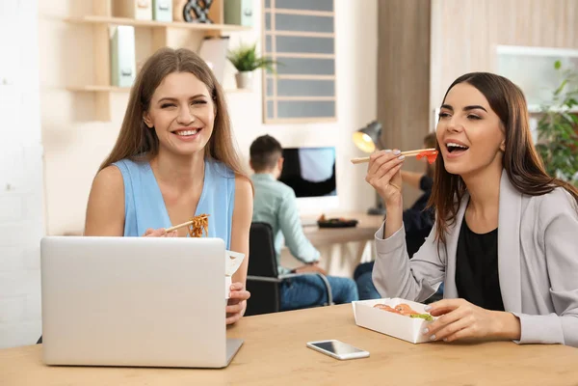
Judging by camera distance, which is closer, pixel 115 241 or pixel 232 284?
pixel 115 241

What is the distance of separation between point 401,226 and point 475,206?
21 centimetres

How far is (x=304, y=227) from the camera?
4363 millimetres

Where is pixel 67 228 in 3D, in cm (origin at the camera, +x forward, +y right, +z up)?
(397, -111, -18)

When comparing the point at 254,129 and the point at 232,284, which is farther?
the point at 254,129

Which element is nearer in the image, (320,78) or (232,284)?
(232,284)

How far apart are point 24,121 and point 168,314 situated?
2.02 metres

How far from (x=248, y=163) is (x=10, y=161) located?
5.25 ft

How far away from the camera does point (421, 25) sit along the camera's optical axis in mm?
4676

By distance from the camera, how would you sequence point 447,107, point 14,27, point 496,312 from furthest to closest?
1. point 14,27
2. point 447,107
3. point 496,312

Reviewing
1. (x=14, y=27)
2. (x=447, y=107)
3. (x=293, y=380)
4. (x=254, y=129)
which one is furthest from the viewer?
(x=254, y=129)

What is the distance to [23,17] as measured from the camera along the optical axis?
3.18 m

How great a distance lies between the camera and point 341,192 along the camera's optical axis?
16.4 feet

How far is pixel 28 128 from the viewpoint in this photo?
3242 millimetres

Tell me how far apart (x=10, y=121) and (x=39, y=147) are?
0.54ft

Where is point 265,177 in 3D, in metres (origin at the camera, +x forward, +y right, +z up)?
(3.81, -0.11, 0.08)

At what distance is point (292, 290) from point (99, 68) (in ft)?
4.91

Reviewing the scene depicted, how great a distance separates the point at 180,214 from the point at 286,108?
260 centimetres

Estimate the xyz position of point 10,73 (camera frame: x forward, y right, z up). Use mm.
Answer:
(3172, -1121, 478)

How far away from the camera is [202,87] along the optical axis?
7.19 ft

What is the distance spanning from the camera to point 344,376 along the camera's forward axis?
144 centimetres

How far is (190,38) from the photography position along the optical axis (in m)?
4.24

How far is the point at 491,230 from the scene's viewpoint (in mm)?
2006
